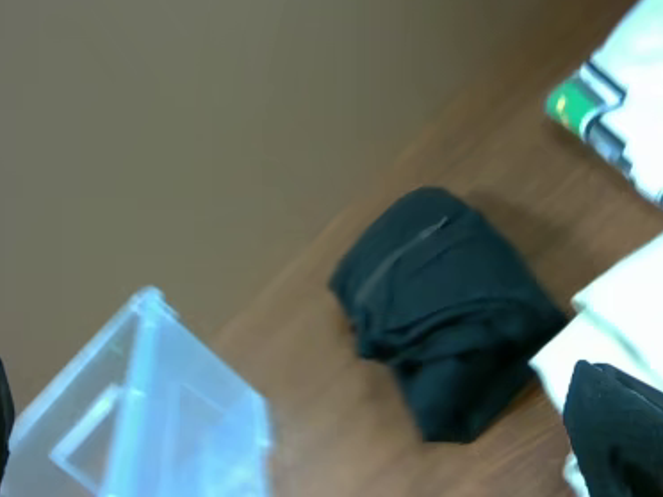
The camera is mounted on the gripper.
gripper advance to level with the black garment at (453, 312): 167mm
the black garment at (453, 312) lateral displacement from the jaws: 75mm right
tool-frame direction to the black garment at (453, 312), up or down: down
